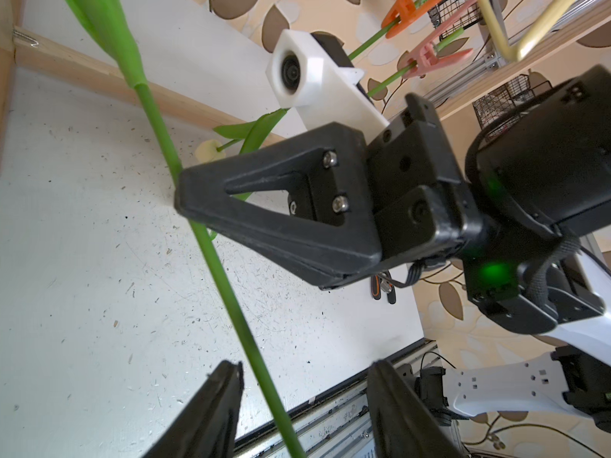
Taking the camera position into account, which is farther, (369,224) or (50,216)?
(50,216)

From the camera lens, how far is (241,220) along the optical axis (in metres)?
0.091

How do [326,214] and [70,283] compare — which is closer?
[326,214]

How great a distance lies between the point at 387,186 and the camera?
0.111 metres

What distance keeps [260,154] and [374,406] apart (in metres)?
0.097

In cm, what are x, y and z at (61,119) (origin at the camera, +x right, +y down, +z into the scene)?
(-28.1, -11.8, 29.4)

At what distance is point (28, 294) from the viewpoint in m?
0.239

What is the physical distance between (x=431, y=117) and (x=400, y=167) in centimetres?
2.5

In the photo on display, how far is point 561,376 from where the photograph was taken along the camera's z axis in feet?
1.094

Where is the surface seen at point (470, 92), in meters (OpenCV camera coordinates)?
(0.310, -0.239, 0.476)

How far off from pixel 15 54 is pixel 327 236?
15.64 inches

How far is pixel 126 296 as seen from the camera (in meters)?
0.289

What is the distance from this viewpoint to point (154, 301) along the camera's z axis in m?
0.307

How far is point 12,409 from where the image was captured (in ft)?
0.704

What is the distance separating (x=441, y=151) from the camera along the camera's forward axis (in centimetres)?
10.2

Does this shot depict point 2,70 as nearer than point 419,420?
No

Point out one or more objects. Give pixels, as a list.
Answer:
- cream clothes hanger (535, 37)

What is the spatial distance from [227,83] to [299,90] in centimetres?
42.2
